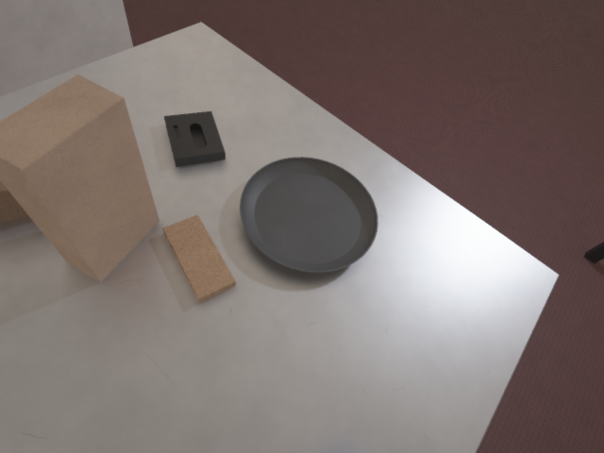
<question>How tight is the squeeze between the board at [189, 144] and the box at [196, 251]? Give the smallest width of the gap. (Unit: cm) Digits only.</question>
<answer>8.8</answer>
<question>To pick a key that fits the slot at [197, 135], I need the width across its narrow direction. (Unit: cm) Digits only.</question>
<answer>1.6</answer>
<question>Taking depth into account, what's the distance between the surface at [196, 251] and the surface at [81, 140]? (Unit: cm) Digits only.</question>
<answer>16.9</answer>
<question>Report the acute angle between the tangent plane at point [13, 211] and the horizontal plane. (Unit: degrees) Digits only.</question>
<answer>90</answer>
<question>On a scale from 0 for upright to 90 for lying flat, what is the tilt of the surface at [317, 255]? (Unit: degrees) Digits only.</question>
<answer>90</answer>
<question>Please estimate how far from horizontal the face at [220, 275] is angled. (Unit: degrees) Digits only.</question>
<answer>0</answer>
